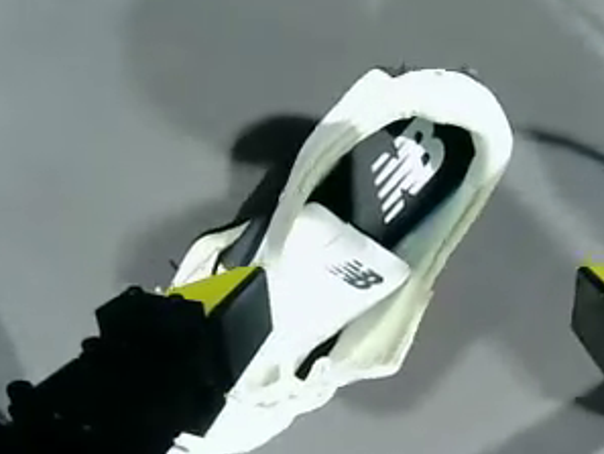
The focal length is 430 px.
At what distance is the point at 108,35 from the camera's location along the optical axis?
0.252 m

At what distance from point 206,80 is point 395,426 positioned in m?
0.287

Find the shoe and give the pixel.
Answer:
(342, 261)

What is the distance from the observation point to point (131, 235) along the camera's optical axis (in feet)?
0.927

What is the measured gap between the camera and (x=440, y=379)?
30.6cm

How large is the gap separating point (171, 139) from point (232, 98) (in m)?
0.048

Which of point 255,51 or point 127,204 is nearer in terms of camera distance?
point 255,51

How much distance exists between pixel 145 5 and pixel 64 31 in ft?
0.224

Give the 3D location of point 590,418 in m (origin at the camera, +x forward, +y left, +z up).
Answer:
(0.325, -0.254, -0.209)

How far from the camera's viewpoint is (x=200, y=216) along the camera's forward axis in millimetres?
278

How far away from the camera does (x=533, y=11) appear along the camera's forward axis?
23.9 centimetres

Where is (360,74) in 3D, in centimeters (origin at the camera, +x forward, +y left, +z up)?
(25.5, -3.5, 9.5)

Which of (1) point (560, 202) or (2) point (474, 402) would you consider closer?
(1) point (560, 202)

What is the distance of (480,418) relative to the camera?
31.7 cm

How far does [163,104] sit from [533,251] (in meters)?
0.274

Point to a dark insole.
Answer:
(403, 169)

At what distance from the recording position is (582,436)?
13.01 inches

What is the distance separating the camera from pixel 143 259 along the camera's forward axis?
0.286 metres
